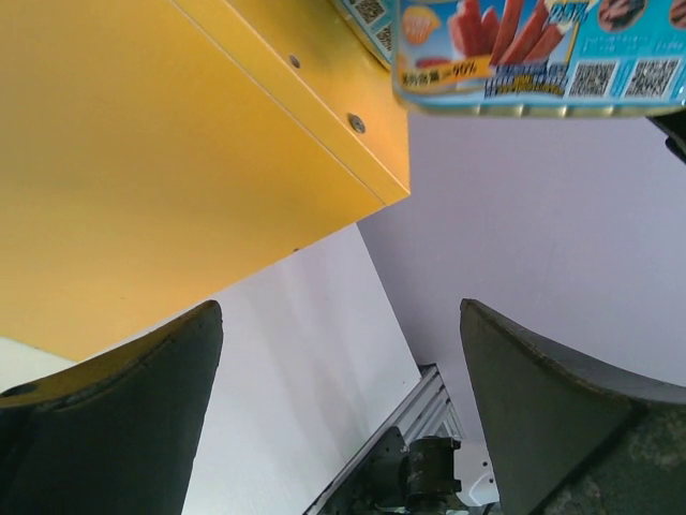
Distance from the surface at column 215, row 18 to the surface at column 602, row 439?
14.1 cm
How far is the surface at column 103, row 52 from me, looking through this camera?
13.5 cm
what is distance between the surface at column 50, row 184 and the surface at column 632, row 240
72.7 cm
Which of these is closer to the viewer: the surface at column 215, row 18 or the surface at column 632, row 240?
the surface at column 215, row 18
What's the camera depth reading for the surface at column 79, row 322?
30.0 cm
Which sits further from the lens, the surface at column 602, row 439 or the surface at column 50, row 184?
the surface at column 50, row 184
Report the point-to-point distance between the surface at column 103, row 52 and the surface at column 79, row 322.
23.0 cm
